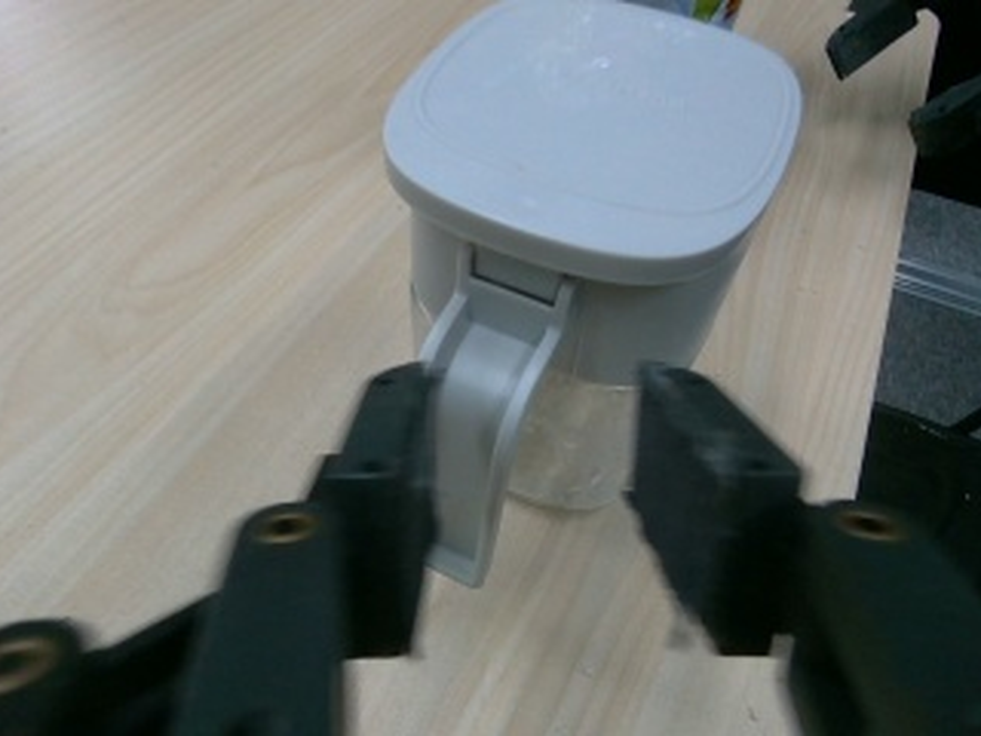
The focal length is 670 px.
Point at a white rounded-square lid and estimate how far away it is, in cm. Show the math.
Location: (593, 130)
Endpoints: (407, 79), (775, 189)
Apparent span = sqrt((775 - 407)**2 + (189 - 79)**2) = 384 px
True span ~ 7.2 cm
Distance from the camera = focal length * true span / apparent span = 670 * 7.2 / 384 = 12.6 cm
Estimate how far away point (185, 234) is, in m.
0.265
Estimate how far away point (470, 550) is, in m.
0.154
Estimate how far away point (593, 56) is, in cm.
14.1
